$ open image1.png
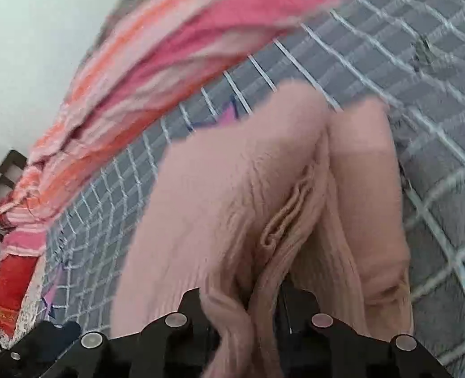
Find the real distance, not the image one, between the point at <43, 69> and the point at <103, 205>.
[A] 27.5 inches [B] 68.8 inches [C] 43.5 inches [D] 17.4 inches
A
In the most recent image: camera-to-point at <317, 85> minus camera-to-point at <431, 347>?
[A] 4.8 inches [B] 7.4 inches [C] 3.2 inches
B
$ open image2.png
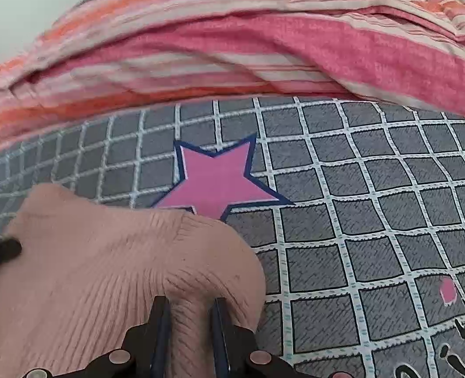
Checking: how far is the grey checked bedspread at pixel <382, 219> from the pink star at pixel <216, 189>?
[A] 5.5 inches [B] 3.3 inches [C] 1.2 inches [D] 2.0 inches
A
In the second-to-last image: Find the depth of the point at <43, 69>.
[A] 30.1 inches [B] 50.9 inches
A
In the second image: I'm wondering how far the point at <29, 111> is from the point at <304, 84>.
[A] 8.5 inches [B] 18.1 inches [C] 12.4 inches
B
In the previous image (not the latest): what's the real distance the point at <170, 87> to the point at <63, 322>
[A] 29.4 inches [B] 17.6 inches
B
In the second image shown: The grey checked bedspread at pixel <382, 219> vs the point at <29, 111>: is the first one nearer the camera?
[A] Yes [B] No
A
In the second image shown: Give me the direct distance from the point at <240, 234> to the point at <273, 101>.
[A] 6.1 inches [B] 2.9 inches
A
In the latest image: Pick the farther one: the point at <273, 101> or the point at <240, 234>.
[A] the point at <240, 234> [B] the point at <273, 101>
B
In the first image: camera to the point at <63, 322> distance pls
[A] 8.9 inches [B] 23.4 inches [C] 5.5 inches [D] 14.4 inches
D
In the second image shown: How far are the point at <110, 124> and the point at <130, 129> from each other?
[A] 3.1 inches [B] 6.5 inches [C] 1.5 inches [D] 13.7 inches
C
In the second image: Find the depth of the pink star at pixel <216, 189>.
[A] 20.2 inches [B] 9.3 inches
B
